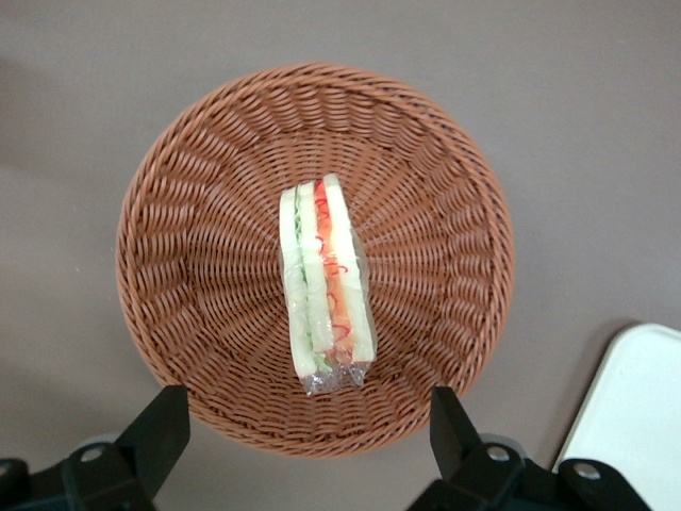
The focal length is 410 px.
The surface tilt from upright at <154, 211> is 32 deg.
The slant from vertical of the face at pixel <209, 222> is 85 deg.
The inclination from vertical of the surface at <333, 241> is 53 deg.
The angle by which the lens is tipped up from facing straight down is 6 deg.
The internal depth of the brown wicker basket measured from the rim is 0.046 metres.
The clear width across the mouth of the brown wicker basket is 0.273 metres.
